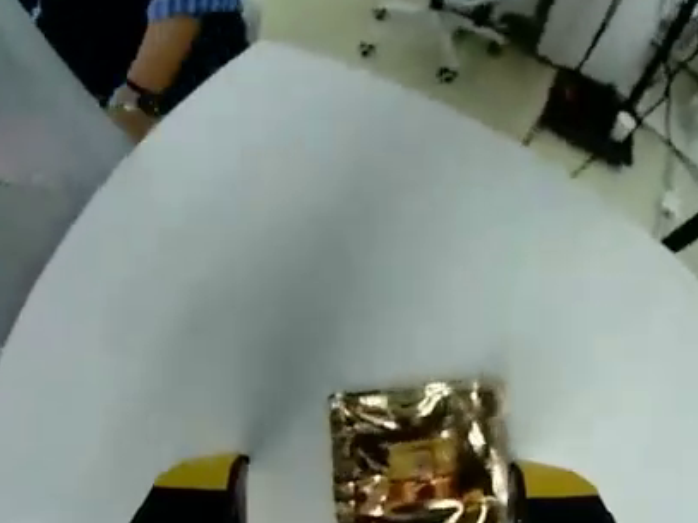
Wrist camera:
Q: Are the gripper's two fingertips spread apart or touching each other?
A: spread apart
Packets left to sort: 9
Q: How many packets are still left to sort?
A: There are 9 packets left to sort.
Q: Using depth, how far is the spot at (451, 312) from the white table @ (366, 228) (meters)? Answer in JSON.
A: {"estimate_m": 0.049}
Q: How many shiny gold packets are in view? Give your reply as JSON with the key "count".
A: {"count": 1}
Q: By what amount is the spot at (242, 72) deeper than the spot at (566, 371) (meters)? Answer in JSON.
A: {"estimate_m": 0.079}
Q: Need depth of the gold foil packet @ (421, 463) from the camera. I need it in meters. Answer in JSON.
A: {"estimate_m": 0.112}
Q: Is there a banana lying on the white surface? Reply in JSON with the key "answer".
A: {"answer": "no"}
